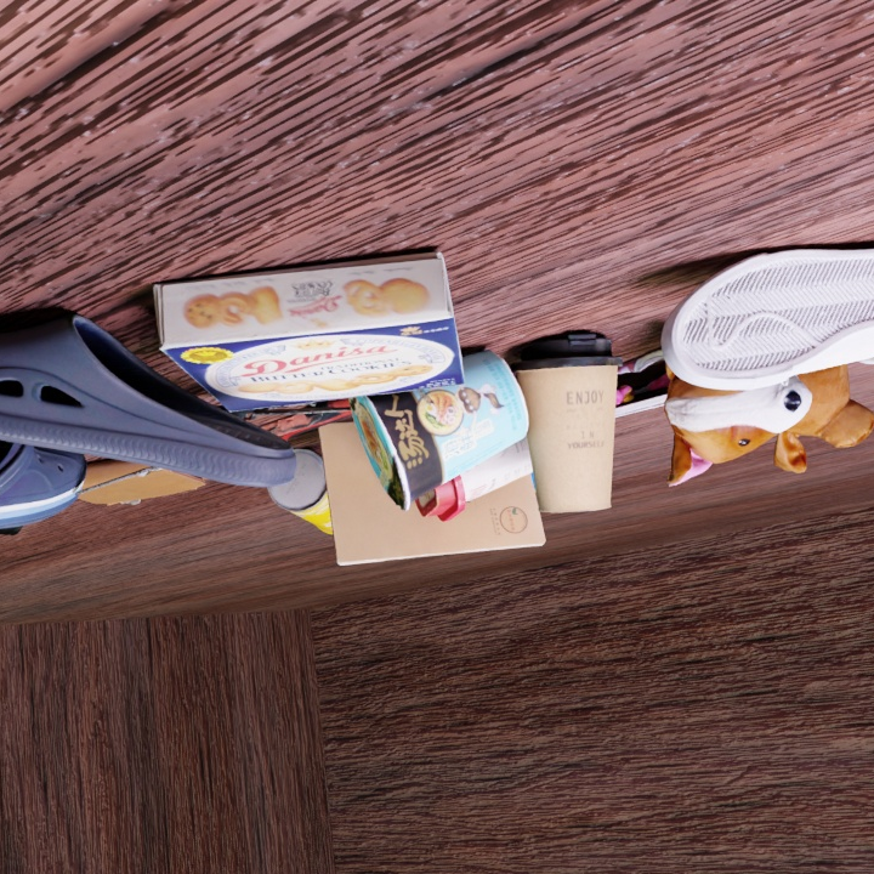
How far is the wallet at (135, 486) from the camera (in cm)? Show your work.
Opposite edges: (82, 483), (206, 483)
True size across the view: about 13.0 cm
Size in pixels = 206 - 82 = 124 px
Focal length: about 1110 px
Depth = focal length * true size / size in pixels = 1110 * 13.0 / 124 = 116.4 cm
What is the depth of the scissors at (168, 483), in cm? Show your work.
Opposite edges: (79, 494), (346, 416)
True size across the view: about 23.4 cm
Size in pixels = sqrt((346 - 79)^2 + (494 - 416)^2) = 278 px
Depth = focal length * true size / size in pixels = 1110 * 23.4 / 278 = 93.4 cm
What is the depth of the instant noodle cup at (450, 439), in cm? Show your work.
Opposite edges: (368, 458), (522, 392)
True size across the view: about 13.4 cm
Size in pixels = sqrt((522 - 368)^2 + (458 - 392)^2) = 168 px
Depth = focal length * true size / size in pixels = 1110 * 13.4 / 168 = 88.5 cm
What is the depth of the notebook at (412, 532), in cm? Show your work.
Opposite edges: (329, 494), (536, 494)
True size across the view: about 20.3 cm
Size in pixels = 536 - 329 = 207 px
Depth = focal length * true size / size in pixels = 1110 * 20.3 / 207 = 108.9 cm
